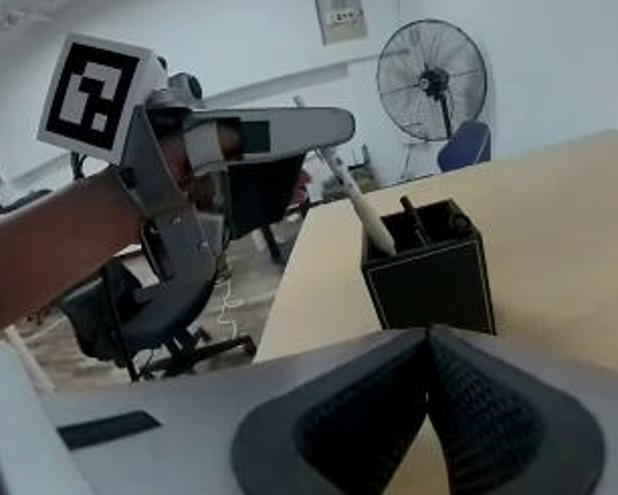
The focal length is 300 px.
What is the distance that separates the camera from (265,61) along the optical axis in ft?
9.389

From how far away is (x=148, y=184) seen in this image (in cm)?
17.1

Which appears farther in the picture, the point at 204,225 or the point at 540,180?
the point at 540,180

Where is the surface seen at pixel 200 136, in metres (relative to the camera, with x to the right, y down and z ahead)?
(-0.067, -0.063, 0.183)

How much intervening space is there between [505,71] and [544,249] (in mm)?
1369

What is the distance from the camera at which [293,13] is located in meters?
2.610

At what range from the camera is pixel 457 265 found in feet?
0.642

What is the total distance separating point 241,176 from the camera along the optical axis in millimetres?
218

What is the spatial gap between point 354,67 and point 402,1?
86.9 cm

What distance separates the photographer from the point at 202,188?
0.217 m

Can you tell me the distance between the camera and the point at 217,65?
294.6 cm

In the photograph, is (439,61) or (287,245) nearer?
(439,61)

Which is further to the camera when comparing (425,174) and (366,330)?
(425,174)

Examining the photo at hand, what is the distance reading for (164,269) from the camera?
0.678ft

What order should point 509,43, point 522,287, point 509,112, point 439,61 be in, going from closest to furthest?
point 522,287
point 509,43
point 509,112
point 439,61

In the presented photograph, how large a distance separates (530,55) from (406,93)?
93.2cm

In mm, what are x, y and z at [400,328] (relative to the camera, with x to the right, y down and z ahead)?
(65, 62, 225)

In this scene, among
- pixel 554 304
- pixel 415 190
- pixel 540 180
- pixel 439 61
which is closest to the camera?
pixel 554 304

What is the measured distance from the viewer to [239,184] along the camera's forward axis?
22.2 centimetres

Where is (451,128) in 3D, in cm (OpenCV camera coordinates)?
(89.5, -77.0, 173.0)

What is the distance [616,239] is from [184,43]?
3791mm

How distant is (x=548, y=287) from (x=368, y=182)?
2857mm

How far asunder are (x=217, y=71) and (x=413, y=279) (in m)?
3.460
